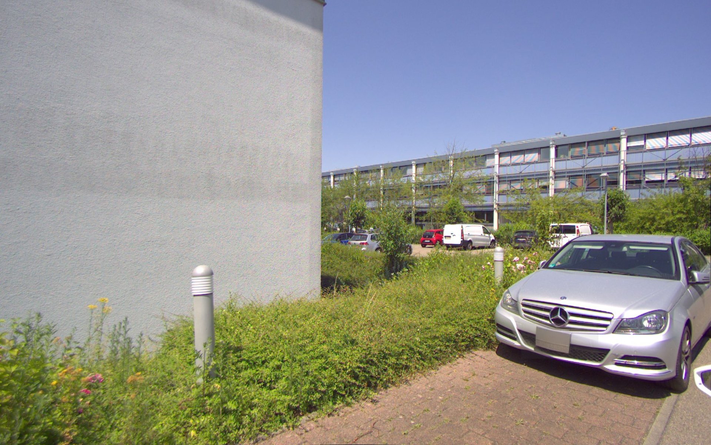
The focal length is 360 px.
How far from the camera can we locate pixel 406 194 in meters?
45.9

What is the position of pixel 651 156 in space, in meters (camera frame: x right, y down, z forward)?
(25.70, -5.77, 31.91)

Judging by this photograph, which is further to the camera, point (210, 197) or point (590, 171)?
point (590, 171)

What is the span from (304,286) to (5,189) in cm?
513

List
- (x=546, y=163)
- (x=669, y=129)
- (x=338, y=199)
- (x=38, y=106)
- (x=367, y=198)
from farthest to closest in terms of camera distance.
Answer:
(x=367, y=198) > (x=338, y=199) > (x=546, y=163) > (x=669, y=129) > (x=38, y=106)

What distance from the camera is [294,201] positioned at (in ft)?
26.1

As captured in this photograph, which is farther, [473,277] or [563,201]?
[563,201]

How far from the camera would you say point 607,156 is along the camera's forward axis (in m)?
34.3

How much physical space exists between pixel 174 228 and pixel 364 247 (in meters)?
12.6

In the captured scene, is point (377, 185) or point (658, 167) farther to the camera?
point (377, 185)

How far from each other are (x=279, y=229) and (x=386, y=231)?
22.2ft

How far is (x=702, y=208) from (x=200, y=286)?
29684 millimetres

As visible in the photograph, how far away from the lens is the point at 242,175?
719 cm

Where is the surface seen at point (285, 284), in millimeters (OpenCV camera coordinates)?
(-1562, 1229, 7827)

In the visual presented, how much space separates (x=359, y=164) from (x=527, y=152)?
26114 mm

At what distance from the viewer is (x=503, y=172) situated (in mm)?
41585

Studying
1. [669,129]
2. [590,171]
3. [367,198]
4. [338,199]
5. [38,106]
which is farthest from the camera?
[367,198]

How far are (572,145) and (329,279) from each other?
3371 cm

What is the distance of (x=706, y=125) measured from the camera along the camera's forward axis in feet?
96.7

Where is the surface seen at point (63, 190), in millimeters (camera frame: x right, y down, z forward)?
(-4362, -496, 5403)

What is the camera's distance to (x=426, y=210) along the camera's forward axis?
132ft

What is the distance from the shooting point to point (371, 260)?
1533 cm

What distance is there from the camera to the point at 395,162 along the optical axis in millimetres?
53050
